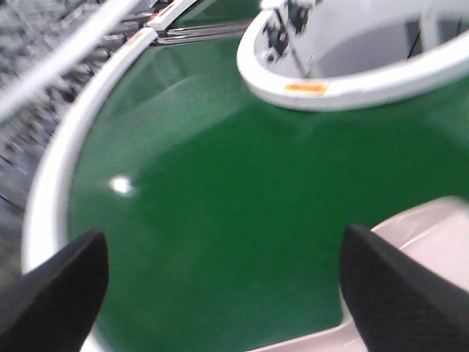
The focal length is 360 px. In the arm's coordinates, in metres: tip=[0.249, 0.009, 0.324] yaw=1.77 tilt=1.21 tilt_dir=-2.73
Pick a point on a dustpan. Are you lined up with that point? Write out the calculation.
Dustpan: pixel (431, 227)
Where the gripper would land if it went straight down: below the image
Gap right in the image ≈ 0.090 m
Gap up in the image ≈ 0.162 m
Image right, in the arm's axes = (cos(yaw), sin(yaw)) = (cos(1.77), sin(1.77)) = (-0.198, 0.980)
Image up, in the arm's axes = (-sin(yaw), cos(yaw)) = (-0.980, -0.198)
Move = gap right · image right + gap up · image up = 0.090 · (-0.198, 0.980) + 0.162 · (-0.980, -0.198) = (-0.177, 0.056) m
New position = tip + move = (0.249, 0.009) + (-0.177, 0.056) = (0.072, 0.065) m
Length of the move = √((-0.177)² + 0.056²) = 0.186 m
Lined up (within 0.02 m)? 0.186 ≥ 0.02, so no
